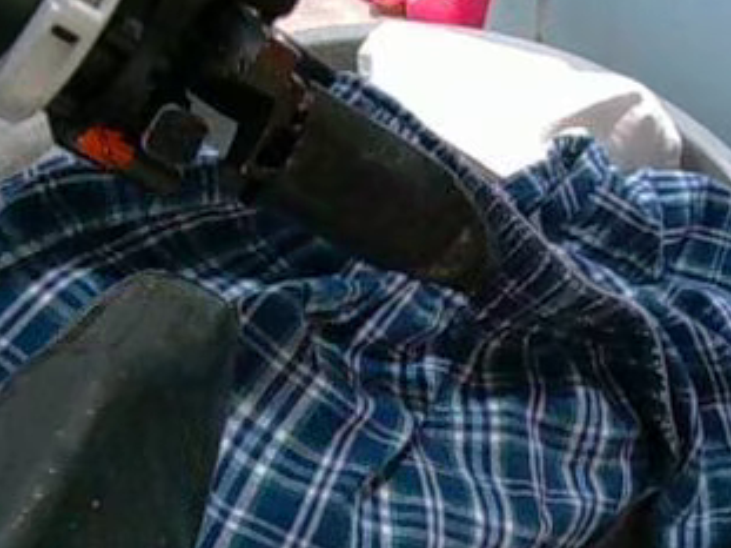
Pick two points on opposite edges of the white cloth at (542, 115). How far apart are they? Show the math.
Physical size ≈ 13.4 cm
Edge pixels: (364, 74), (679, 148)
Apparent size = √((679 - 364)² + (148 - 74)²) = 324 px
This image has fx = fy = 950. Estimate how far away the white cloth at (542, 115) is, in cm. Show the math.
Distance from the camera = focal length · physical size / apparent size = 950 · 13.4 / 324 = 39.3 cm
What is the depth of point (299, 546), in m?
0.241
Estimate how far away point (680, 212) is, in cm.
35.0
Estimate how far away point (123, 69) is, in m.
0.202
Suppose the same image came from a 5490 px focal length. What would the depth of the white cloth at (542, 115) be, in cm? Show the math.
Distance from the camera = focal length · physical size / apparent size = 5490 · 13.4 / 324 = 227.1 cm
